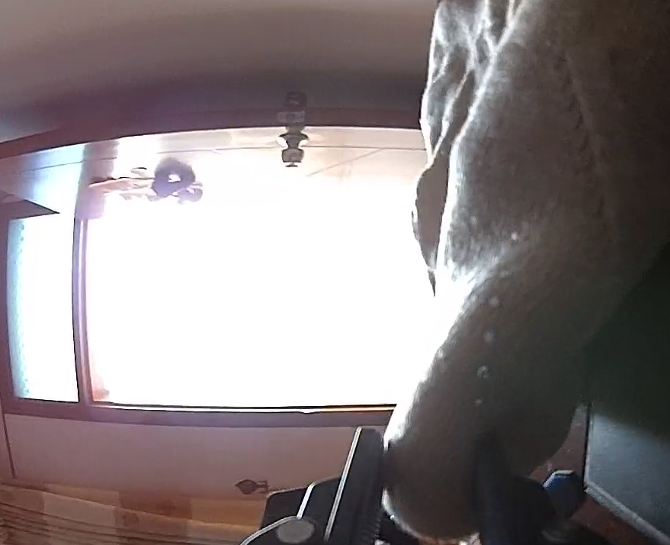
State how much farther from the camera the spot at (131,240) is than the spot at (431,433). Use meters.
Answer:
1.87 m
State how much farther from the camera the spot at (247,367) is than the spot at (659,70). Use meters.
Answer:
1.83 m
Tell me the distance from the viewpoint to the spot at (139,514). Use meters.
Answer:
1.97 m
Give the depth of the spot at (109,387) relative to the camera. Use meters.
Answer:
2.02 m
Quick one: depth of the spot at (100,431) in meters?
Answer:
2.03 m
